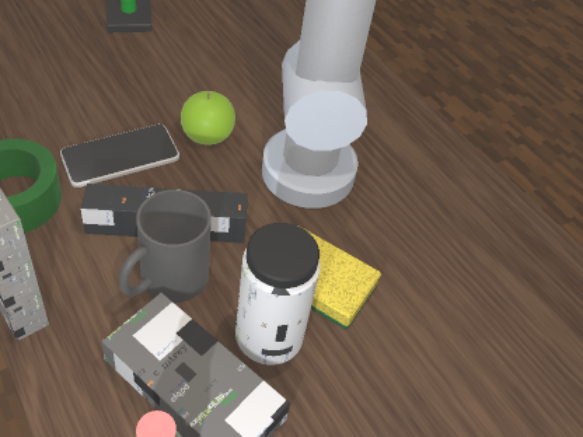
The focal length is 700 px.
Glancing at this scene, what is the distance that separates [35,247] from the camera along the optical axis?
79.3cm

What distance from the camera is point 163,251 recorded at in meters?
0.697

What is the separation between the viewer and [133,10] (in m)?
1.071

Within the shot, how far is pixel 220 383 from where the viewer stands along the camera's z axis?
67.5 centimetres

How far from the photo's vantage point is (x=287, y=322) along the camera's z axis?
2.197ft

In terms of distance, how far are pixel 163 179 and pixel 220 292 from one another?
18.1 centimetres

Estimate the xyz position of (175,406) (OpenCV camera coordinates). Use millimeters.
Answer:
(-107, 173, 655)

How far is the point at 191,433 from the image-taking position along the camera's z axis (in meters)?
0.657

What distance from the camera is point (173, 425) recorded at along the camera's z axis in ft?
1.773

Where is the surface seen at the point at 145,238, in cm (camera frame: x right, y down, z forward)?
(-14.6, 2.0, 69.7)

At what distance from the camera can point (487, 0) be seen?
2.354 m

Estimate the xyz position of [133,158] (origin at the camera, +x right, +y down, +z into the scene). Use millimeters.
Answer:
(-201, -76, 885)

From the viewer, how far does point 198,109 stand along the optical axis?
2.884 ft
